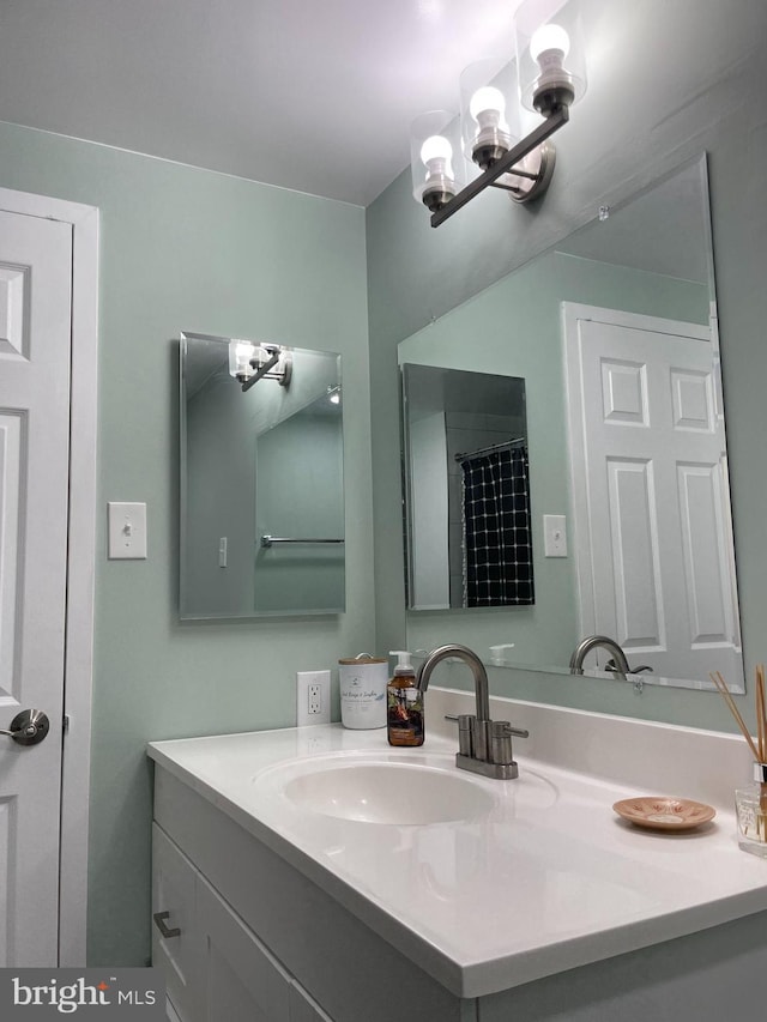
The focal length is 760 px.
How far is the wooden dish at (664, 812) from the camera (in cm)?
101.7
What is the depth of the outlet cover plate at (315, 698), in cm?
188.8
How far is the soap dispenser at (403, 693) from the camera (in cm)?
157.4
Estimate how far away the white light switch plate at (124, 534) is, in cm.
172.9
